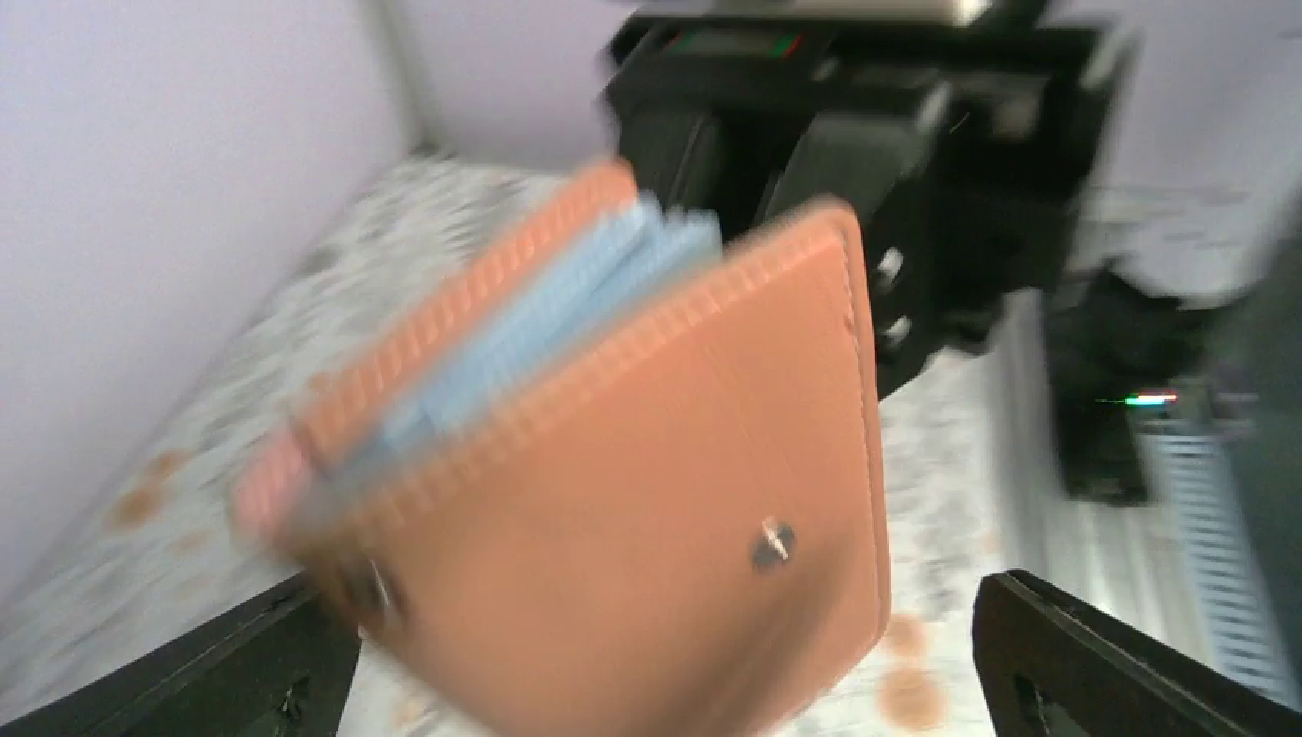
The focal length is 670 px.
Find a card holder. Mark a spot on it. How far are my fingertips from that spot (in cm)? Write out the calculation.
Where the fingertips would meet: at (666, 607), depth: about 9.5 cm
Card holder: at (608, 561), depth: about 8.9 cm
Ahead = object depth - fingertip depth = 8.9 - 9.5 = -0.6 cm
Right of the fingertips: about -0.8 cm
Down from the fingertips: about -0.8 cm
Total distance = sqrt(ahead^2 + right^2 + down^2) = sqrt((-0.6)^2 + (-0.8)^2 + (-0.8)^2) = 1.3 cm
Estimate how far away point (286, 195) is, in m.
0.689
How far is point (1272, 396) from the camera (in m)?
0.549
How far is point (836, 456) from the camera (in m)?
0.105
